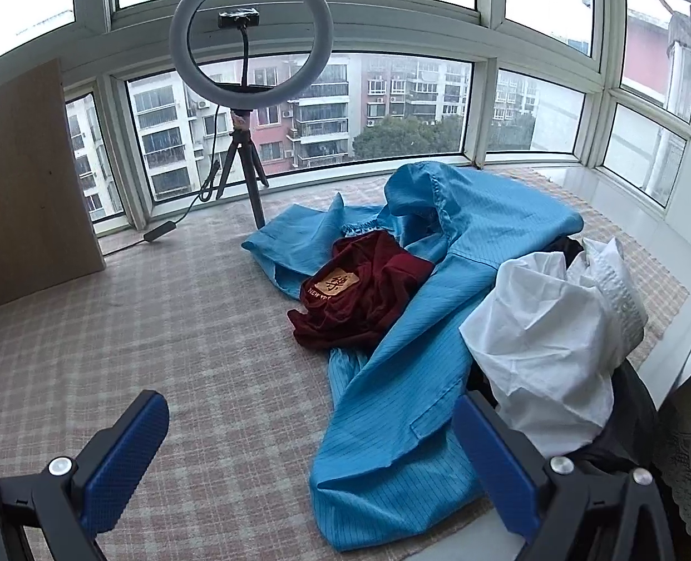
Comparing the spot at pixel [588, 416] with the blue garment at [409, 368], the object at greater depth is the blue garment at [409, 368].
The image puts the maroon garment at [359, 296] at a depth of 399 millimeters.
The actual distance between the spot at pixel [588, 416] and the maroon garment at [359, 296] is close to 282 millimeters.
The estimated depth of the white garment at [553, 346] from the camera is 261 millimeters.
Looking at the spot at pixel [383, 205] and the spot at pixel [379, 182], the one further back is the spot at pixel [379, 182].
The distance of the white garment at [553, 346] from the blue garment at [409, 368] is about 146 millimeters.
